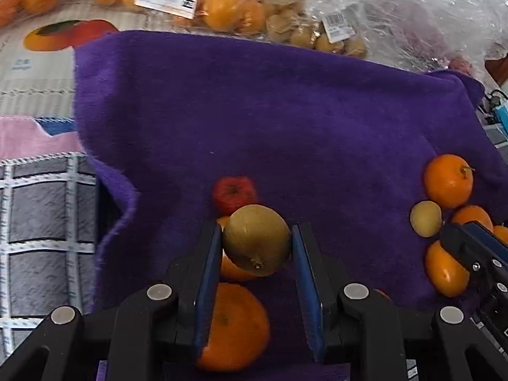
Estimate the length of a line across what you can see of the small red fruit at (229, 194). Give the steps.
True span ~ 2.3 cm
Endpoints: (213, 202), (254, 184)
Span in pixels = sqrt((254 - 213)**2 + (202 - 184)**2) = 45 px
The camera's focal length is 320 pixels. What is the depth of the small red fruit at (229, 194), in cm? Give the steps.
Depth = focal length * true span / span in pixels = 320 * 2.3 / 45 = 16.4 cm
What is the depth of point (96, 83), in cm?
15.7
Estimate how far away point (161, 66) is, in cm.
19.1
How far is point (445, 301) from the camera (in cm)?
17.6
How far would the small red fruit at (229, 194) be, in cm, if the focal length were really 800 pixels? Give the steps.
Depth = focal length * true span / span in pixels = 800 * 2.3 / 45 = 40.9 cm
